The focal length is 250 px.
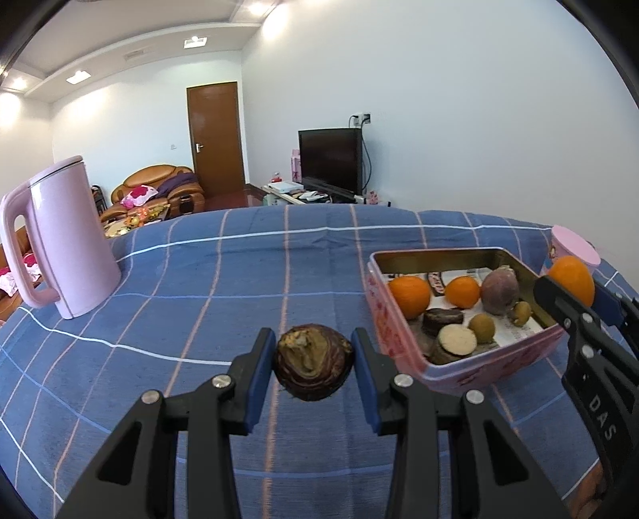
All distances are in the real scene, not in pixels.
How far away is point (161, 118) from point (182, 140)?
570mm

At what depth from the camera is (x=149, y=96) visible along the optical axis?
2.481 meters

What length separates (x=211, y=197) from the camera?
3849 millimetres

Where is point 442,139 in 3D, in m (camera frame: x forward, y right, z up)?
(0.983, 0.664, 0.680)

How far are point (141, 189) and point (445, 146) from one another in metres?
3.464

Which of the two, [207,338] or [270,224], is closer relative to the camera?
[207,338]

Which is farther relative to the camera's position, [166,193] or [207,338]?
[166,193]

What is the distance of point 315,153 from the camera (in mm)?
1764

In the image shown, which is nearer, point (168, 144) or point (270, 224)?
point (270, 224)

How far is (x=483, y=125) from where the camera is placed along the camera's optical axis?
0.753m

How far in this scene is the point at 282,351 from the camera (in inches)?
4.14

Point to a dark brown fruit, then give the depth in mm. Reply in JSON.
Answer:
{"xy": [314, 367], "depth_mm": 99}

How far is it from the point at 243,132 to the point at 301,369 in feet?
14.730

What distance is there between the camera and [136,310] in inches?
9.62

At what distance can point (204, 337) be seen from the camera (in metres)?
0.214

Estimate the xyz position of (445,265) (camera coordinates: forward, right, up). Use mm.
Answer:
(269, 162, 9)

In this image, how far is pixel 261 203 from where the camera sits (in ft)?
10.967

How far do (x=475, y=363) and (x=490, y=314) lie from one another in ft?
0.422
